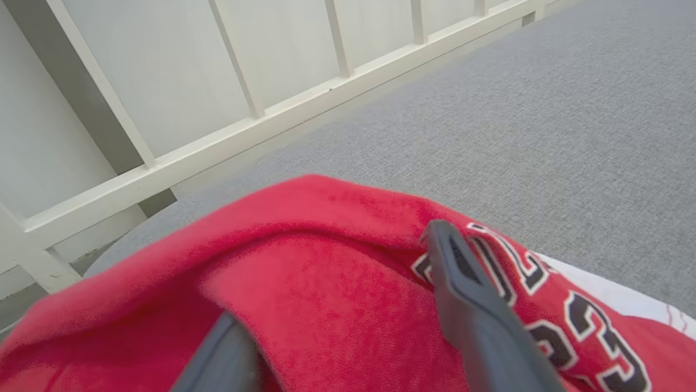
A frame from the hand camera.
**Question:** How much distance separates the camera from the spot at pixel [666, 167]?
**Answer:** about 21.3 cm

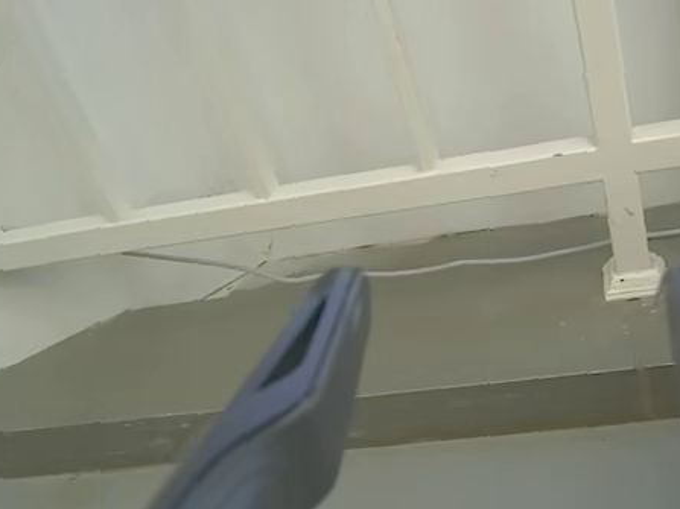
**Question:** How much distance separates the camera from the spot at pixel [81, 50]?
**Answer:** about 106.2 cm

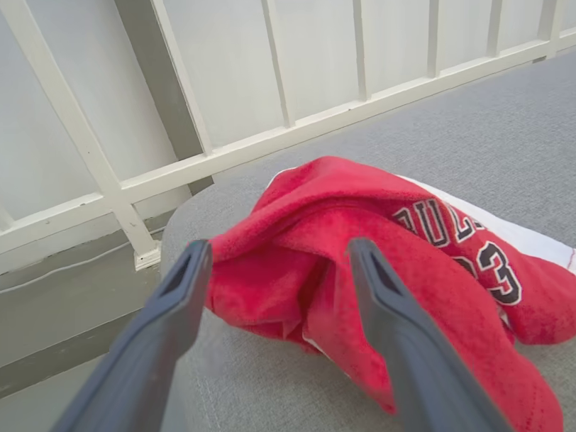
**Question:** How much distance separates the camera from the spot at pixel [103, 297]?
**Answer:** about 67.8 cm

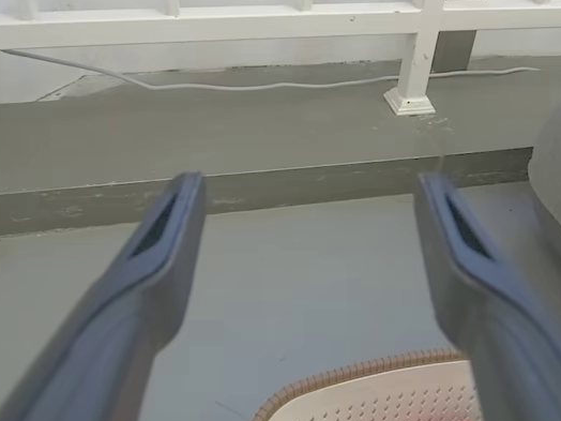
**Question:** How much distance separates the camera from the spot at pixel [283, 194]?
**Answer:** about 78.7 cm

